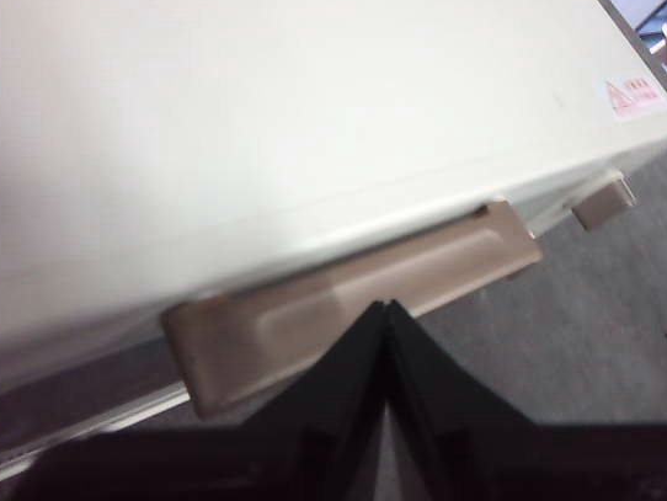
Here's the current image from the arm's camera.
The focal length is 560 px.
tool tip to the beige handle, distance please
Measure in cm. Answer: 4.8 centimetres
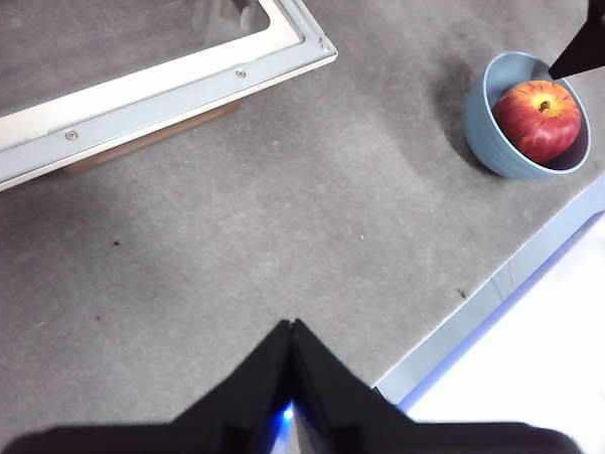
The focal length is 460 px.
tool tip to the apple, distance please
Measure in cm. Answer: 37.0 centimetres
